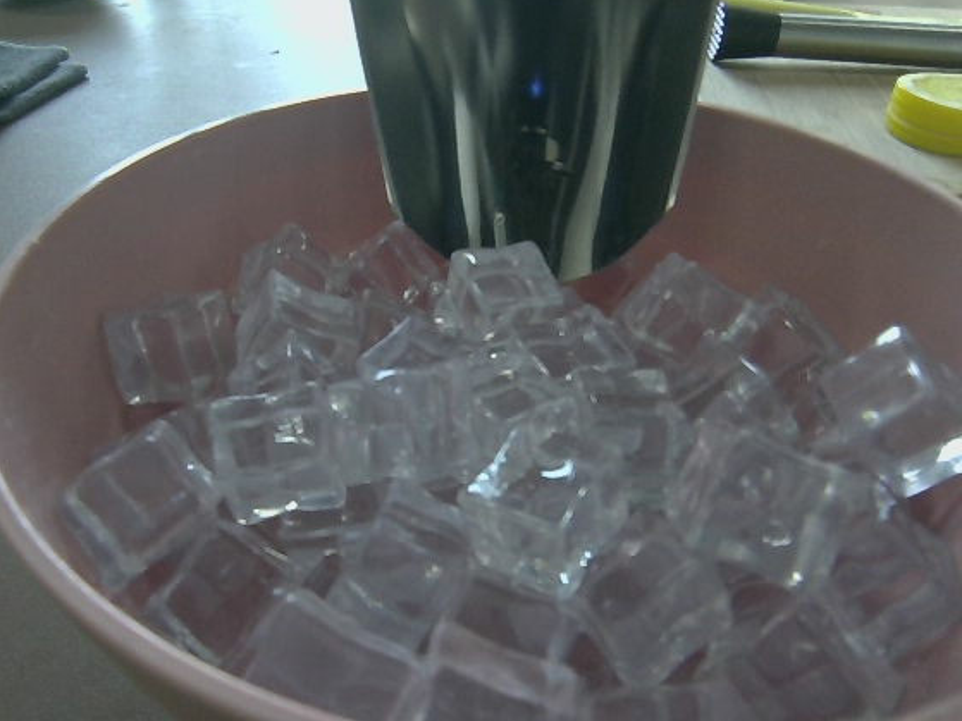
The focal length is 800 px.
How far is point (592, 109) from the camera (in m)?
0.184
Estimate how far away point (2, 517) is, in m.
0.106
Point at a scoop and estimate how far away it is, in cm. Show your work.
Location: (532, 116)
Edge pixels: (377, 129), (689, 129)
Span in pixels = 689 - 377 = 312 px
Real span ≈ 7.7 cm
Depth = focal length * real span / span in pixels = 800 * 7.7 / 312 = 19.7 cm
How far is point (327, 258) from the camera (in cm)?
22.5
